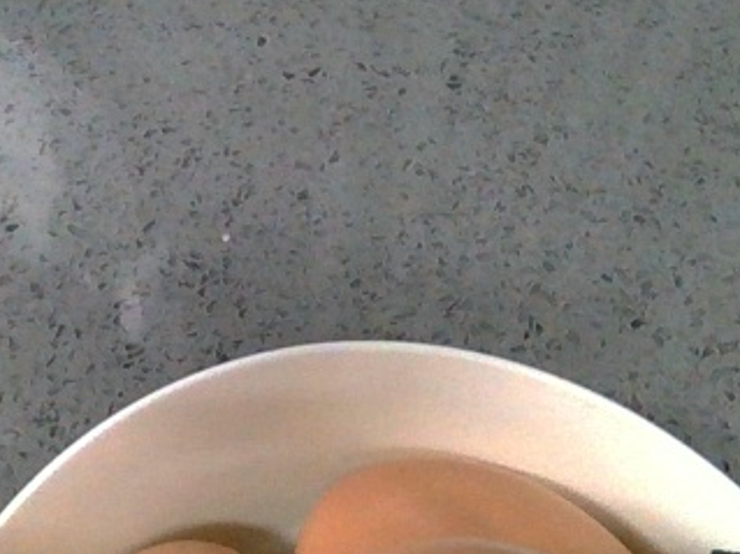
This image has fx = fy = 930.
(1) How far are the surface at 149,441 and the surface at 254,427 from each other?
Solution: The surface at 254,427 lies at a distance from the surface at 149,441 of about 1.5 cm.
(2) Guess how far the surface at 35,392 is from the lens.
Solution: The distance from the camera to the surface at 35,392 comes out to 17.6 cm.
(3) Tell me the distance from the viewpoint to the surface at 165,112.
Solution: Seen from the camera, the surface at 165,112 lies at a depth of 22.9 cm.
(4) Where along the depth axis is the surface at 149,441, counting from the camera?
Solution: From the lens, the surface at 149,441 is about 12.2 cm away.
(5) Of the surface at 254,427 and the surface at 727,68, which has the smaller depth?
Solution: For the surface at 254,427 versus the surface at 727,68, closer to the camera is the surface at 254,427.
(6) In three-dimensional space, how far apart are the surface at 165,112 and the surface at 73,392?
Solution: From the surface at 165,112 to the surface at 73,392 it is 8.3 cm.
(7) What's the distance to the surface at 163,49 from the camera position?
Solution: Relative to the camera, the surface at 163,49 sits at a depth of 24.4 cm.
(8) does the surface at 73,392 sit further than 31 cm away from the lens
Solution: No
